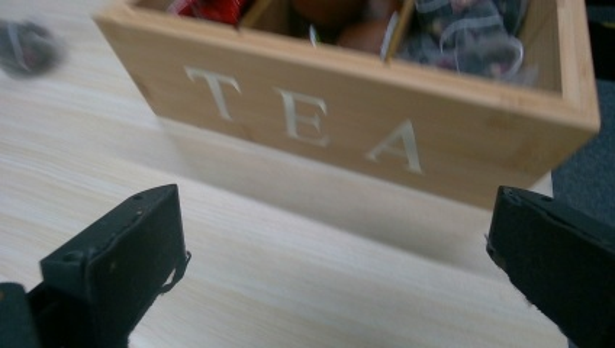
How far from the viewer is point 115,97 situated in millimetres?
235

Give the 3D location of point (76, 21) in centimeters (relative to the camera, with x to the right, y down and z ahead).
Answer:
(-21.3, -14.1, 28.8)

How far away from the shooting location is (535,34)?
0.165 metres

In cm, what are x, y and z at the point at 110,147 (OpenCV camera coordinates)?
(-13.1, -1.8, 21.0)

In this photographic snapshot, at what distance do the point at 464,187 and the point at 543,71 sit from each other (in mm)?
64

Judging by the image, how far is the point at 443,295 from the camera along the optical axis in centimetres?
15.5

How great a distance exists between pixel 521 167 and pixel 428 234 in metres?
0.056

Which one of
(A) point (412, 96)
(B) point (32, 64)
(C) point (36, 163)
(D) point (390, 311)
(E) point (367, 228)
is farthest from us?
(B) point (32, 64)

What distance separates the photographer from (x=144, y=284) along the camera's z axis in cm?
6.7

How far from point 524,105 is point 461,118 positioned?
22mm

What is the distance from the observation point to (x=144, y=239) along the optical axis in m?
0.067

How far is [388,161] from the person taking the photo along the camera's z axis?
0.567 ft

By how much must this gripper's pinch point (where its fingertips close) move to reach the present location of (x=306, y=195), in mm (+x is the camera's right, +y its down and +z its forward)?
(-9, 6, 74)

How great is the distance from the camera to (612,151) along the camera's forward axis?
915 mm

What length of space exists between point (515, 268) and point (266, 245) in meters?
0.121

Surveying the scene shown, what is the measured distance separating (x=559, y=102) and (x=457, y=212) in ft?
0.254

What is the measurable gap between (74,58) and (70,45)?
0.81 inches

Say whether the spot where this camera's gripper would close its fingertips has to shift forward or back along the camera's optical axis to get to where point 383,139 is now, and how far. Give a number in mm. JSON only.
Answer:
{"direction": "forward", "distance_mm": 47}

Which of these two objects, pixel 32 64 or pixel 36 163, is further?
pixel 32 64

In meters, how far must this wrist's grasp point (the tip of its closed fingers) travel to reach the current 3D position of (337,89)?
0.054

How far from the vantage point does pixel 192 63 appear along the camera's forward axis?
0.536ft

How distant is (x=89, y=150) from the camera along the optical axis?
0.687ft

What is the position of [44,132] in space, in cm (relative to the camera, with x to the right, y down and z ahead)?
(-18.4, -2.9, 21.9)

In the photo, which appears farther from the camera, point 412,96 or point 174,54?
point 174,54

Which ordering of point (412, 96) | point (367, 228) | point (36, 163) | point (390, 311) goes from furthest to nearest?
point (36, 163), point (367, 228), point (390, 311), point (412, 96)

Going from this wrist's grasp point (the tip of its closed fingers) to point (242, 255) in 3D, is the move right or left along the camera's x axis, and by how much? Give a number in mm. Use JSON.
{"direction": "left", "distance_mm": 43}

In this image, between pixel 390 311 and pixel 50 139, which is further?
pixel 50 139
